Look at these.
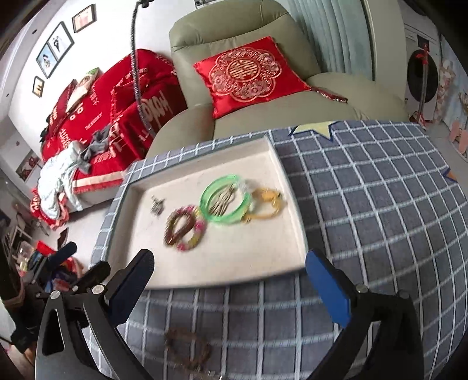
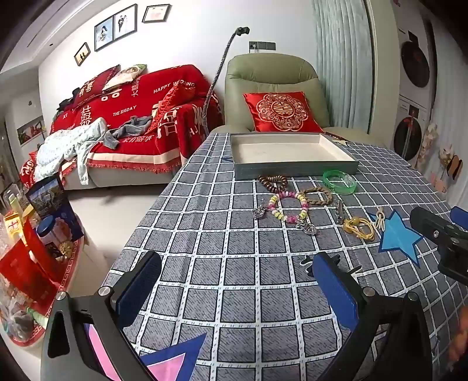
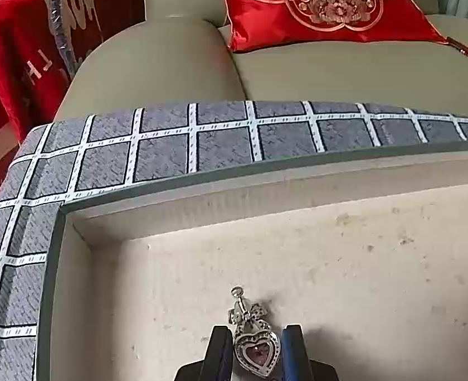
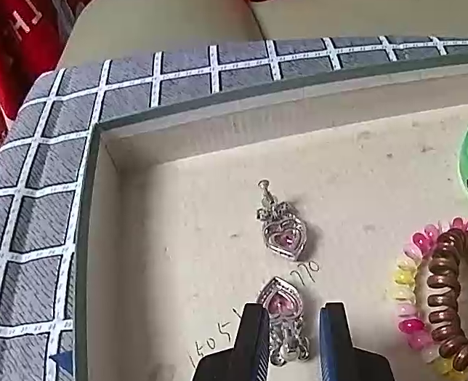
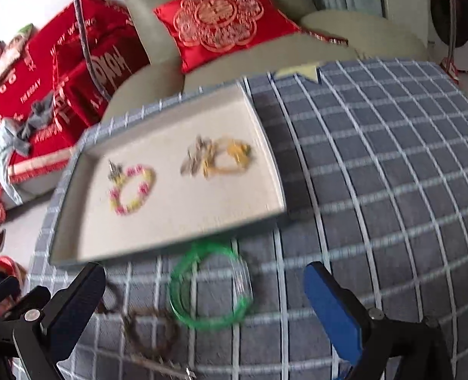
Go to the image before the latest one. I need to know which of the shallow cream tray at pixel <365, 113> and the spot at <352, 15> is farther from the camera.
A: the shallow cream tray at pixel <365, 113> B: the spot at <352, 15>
B: the spot at <352, 15>

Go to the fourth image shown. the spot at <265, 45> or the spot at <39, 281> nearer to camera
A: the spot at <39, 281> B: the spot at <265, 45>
A: the spot at <39, 281>

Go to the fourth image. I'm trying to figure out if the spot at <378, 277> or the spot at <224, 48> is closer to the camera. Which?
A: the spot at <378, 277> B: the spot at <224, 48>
A: the spot at <378, 277>

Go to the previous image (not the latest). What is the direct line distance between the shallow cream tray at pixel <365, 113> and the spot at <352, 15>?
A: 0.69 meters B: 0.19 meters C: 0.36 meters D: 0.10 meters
C: 0.36 meters

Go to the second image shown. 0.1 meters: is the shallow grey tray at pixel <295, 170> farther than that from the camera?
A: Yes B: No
A: Yes

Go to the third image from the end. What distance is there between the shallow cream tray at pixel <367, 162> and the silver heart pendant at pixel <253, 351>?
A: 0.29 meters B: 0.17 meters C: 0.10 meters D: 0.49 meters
C: 0.10 meters

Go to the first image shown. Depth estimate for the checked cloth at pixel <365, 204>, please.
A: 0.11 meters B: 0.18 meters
B: 0.18 meters

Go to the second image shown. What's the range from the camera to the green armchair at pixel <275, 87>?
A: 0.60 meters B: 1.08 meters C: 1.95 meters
B: 1.08 meters

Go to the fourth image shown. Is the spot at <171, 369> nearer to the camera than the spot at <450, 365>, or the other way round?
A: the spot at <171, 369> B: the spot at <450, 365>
B: the spot at <450, 365>

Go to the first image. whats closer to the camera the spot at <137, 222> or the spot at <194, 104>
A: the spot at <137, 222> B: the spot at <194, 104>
A: the spot at <137, 222>

